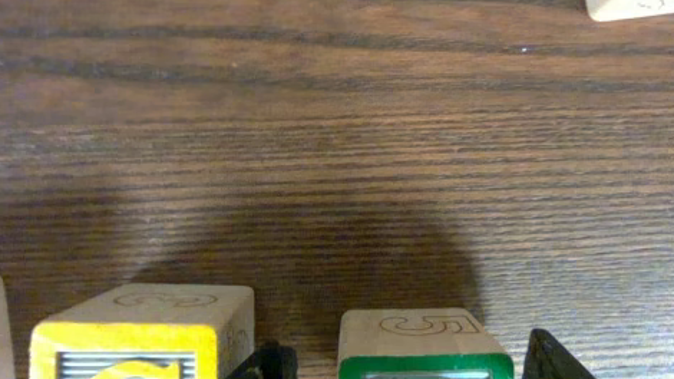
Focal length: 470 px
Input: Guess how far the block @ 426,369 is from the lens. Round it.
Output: 8 cm.
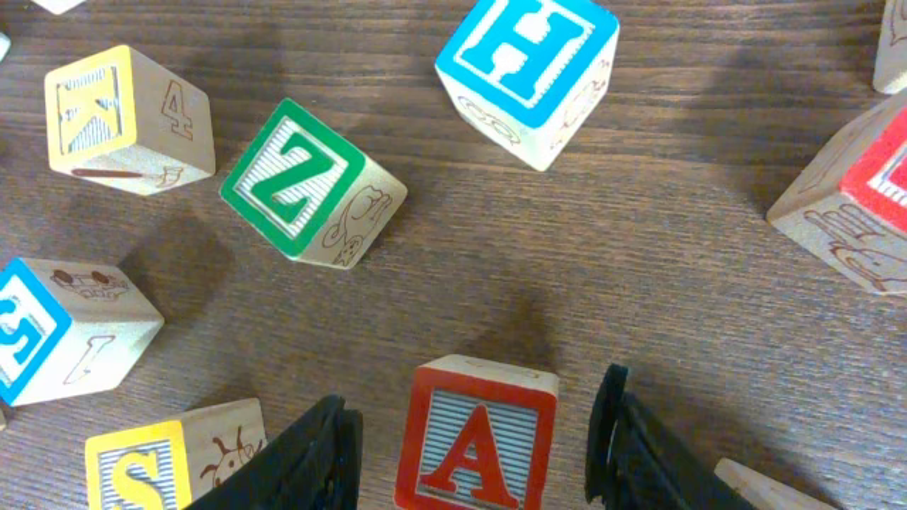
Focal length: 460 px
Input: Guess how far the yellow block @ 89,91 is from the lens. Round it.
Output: 13 cm.
